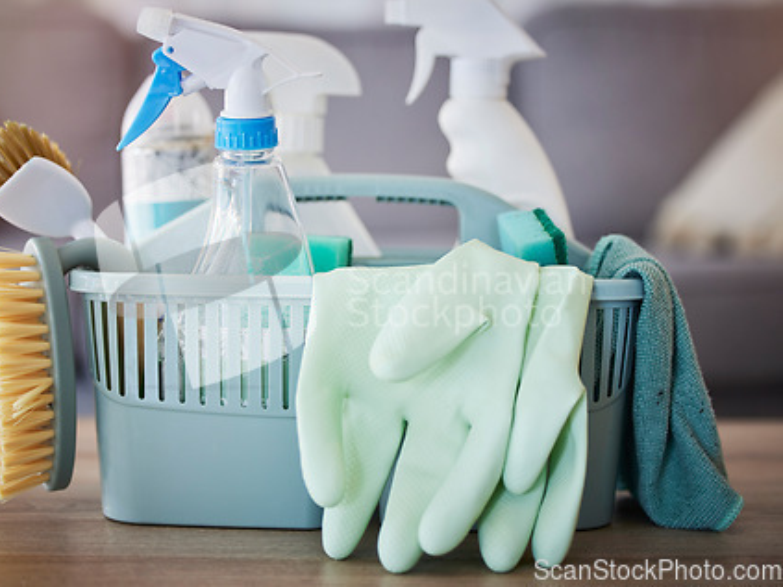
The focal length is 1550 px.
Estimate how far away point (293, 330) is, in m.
0.975
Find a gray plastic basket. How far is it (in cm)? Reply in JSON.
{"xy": [248, 374], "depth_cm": 98.4}
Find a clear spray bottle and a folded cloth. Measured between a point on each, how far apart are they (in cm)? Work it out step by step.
Clear spray bottle: pixel (237, 174), depth ≈ 100.5 cm
Folded cloth: pixel (667, 406), depth ≈ 100.1 cm
Offset across the image ≈ 31.6 cm
Depth offset = 100.5 - 100.1 = 0.4 cm
Straight-line distance = √(offset across the image² + depth offset²) = √(31.6² + 0.4²) = 31.6 cm
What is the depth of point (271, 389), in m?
0.984
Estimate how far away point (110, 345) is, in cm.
100.5
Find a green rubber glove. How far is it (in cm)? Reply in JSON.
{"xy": [411, 393], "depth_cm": 95.0}
